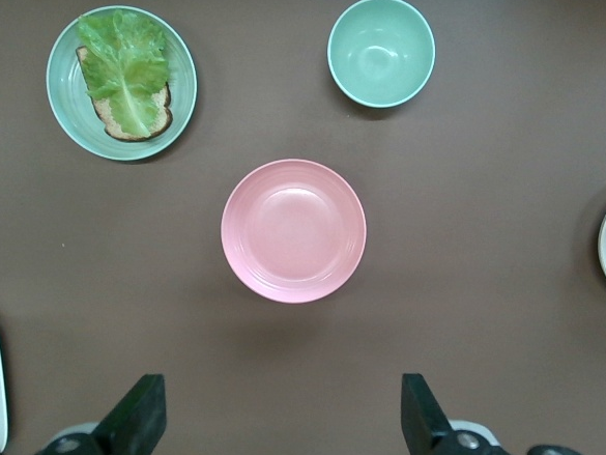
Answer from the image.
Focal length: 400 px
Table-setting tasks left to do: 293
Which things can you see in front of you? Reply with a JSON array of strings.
["slice of bread", "lettuce leaf", "green plate", "green bowl", "pink plate", "gripper fingers", "partly visible pale object at the right edge", "partly visible pale object at the left edge"]

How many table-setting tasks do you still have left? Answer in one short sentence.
I have 293 table-setting tasks left.

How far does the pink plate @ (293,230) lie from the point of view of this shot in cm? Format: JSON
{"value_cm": 57.5}

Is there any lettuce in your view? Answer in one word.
Yes

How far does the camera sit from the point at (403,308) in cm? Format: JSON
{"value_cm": 58.3}

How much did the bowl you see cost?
Can't tell from a photo.

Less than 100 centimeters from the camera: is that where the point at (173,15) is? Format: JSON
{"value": true}

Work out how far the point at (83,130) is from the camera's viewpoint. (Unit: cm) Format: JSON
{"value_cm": 55.8}

